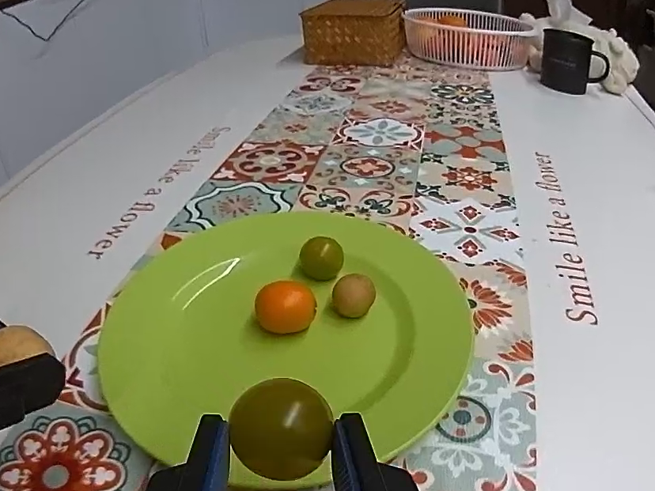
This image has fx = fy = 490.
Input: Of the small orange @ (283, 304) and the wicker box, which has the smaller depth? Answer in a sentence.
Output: The nearer one is the small orange.
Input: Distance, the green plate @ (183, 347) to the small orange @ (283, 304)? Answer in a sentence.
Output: The distance is about 6.7 centimetres.
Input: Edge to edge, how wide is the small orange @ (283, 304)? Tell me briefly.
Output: Just about 3.5 centimetres.
